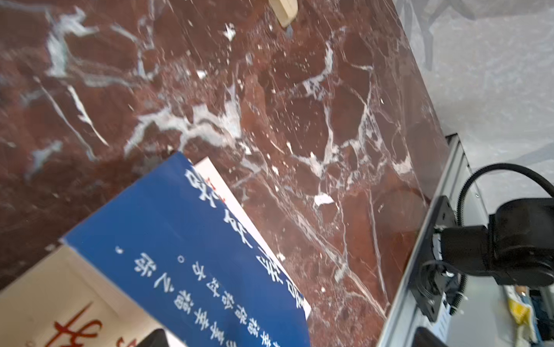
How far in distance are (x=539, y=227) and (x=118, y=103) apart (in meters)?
0.404

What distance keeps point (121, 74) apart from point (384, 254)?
29.6 cm

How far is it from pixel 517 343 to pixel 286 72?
0.791 m

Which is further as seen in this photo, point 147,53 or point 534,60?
point 534,60

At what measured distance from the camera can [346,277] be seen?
248mm

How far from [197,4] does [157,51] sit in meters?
0.057

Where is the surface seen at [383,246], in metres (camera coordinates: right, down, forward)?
(0.129, 0.083, 0.301)

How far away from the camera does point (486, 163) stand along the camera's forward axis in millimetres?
569

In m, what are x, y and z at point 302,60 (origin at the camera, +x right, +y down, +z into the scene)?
(0.027, -0.110, 0.279)

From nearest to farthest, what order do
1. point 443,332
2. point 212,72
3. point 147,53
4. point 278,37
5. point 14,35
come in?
point 14,35 → point 147,53 → point 212,72 → point 278,37 → point 443,332

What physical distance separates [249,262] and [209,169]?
0.066 meters

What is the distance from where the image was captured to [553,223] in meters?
0.261

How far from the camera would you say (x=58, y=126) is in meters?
0.139

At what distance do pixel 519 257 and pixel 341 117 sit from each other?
252 millimetres

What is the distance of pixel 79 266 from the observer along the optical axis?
12.8 centimetres

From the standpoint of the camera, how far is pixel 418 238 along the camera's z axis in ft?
1.182

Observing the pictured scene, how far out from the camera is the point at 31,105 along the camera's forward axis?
0.441 ft

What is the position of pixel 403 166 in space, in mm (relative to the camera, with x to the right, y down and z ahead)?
(189, -9, 378)

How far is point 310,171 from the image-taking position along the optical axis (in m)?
0.249

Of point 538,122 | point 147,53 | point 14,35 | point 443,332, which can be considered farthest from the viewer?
point 538,122

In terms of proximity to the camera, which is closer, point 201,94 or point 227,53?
point 201,94

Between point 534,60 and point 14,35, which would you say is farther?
point 534,60

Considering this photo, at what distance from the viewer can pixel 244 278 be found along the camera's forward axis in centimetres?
14.9
